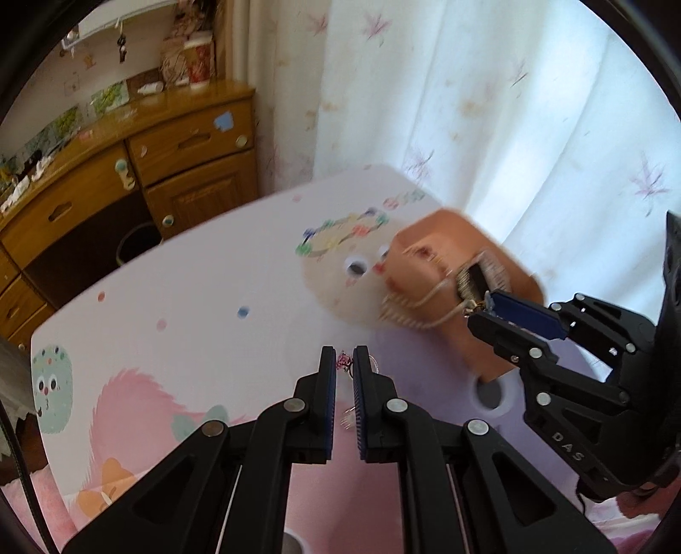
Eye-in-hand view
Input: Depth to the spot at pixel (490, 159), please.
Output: Approximately 11.7 inches
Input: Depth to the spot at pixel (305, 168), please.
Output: Approximately 21.3 inches
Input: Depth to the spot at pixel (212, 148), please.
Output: Approximately 21.9 inches
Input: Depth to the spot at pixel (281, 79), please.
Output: Approximately 16.3 inches
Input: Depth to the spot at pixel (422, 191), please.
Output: Approximately 15.7 inches
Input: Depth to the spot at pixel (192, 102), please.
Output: Approximately 17.2 inches
